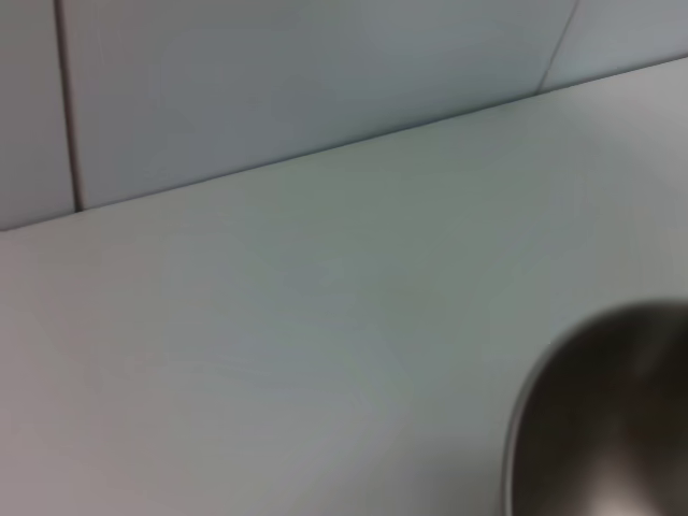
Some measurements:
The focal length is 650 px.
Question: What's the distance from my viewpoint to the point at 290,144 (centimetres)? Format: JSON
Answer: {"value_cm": 42.9}

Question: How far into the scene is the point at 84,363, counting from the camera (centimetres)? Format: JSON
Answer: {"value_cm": 29.5}

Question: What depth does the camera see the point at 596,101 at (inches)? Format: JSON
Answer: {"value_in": 22.9}

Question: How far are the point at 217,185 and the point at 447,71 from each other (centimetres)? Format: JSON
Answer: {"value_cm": 19.5}

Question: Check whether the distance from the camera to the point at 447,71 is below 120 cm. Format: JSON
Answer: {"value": true}

